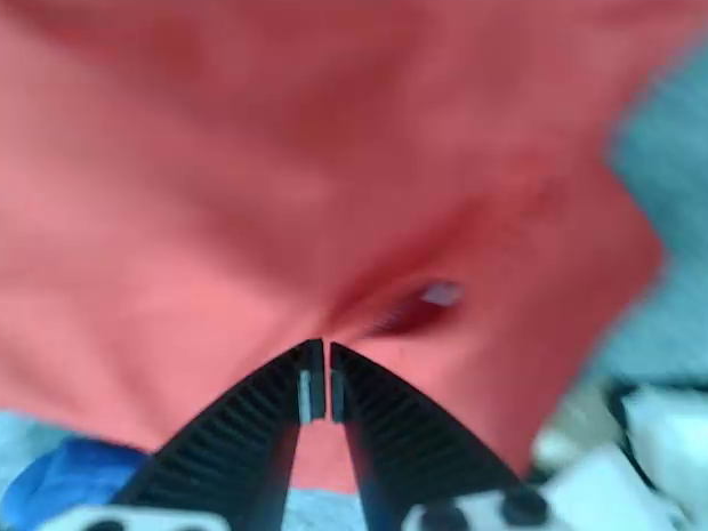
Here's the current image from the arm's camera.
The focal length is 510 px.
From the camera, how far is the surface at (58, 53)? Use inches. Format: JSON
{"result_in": 4.7}

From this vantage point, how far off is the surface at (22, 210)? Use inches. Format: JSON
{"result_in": 5.2}

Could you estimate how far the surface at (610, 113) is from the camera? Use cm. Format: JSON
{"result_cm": 13.6}

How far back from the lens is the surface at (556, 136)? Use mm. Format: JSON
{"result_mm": 138}

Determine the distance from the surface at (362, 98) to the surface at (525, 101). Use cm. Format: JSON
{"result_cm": 4.2}

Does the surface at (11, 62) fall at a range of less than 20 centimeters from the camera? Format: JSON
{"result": true}

